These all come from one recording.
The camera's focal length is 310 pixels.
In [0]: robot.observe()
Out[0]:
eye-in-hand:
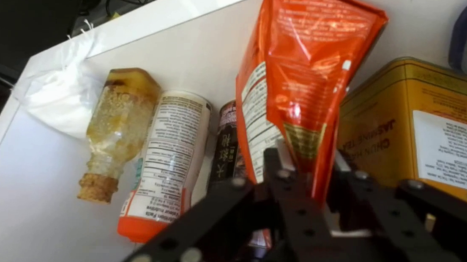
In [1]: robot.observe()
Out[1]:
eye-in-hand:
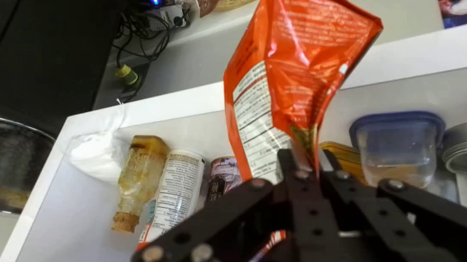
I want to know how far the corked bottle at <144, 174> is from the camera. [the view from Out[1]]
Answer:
38.2 centimetres
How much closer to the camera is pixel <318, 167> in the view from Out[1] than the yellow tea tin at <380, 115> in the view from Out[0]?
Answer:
6.8 centimetres
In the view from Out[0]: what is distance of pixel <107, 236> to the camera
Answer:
37.1 centimetres
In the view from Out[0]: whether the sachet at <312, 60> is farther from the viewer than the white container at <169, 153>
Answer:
Nope
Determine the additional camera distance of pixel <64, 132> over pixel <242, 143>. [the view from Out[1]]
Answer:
29.3 centimetres
